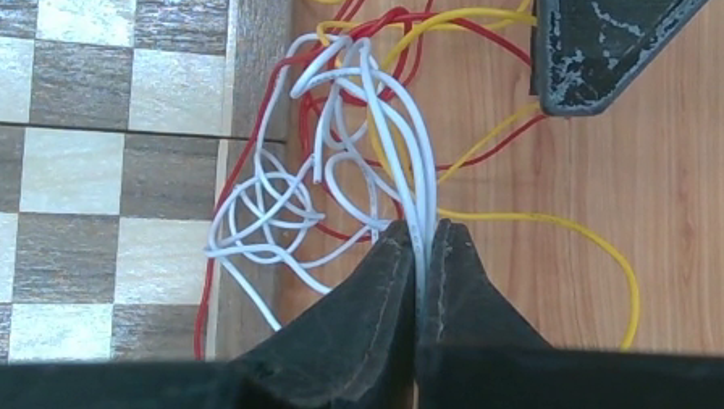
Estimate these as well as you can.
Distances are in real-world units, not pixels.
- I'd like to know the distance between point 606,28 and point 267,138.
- Approximately 155 millimetres.
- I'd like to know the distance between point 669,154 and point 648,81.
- Approximately 36 millimetres.
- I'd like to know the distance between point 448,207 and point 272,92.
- Approximately 89 millimetres.
